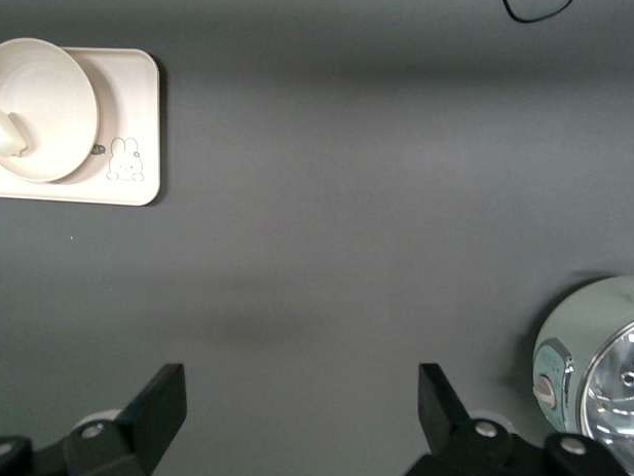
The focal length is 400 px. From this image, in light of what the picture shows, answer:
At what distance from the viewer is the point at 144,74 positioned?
1.880 feet

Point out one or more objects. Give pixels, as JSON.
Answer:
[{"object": "shiny steel pot", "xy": [600, 385]}]

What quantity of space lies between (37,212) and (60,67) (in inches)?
8.88

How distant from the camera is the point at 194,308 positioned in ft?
2.04

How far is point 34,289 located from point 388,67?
25.71 inches

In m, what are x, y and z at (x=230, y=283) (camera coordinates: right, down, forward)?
(-0.132, 0.069, 0.610)

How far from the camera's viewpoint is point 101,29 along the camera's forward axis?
1.883 ft

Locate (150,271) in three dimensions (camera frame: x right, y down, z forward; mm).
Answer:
(-260, 53, 622)

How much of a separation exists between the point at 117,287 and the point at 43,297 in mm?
133

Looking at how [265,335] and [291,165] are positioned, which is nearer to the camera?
[291,165]

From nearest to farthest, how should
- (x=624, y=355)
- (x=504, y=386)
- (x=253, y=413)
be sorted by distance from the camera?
1. (x=624, y=355)
2. (x=504, y=386)
3. (x=253, y=413)

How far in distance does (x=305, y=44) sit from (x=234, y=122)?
0.481 feet

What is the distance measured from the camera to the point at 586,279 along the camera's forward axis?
1.805ft

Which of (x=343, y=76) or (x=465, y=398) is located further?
(x=465, y=398)

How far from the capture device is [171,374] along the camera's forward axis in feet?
0.46

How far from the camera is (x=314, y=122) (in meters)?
0.56

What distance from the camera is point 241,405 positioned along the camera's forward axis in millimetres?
639

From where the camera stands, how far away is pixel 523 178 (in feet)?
1.77
